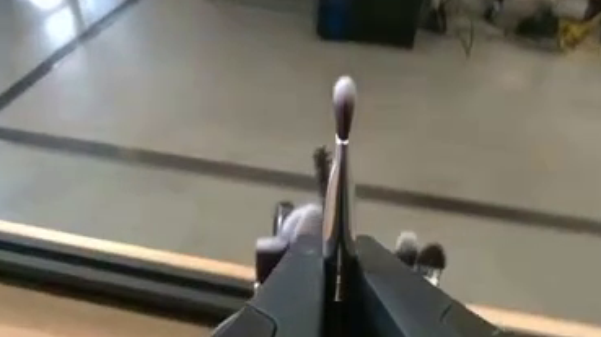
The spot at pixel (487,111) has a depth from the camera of 7 ft.
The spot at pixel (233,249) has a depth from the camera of 5 ft.
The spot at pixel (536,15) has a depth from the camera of 9 ft.
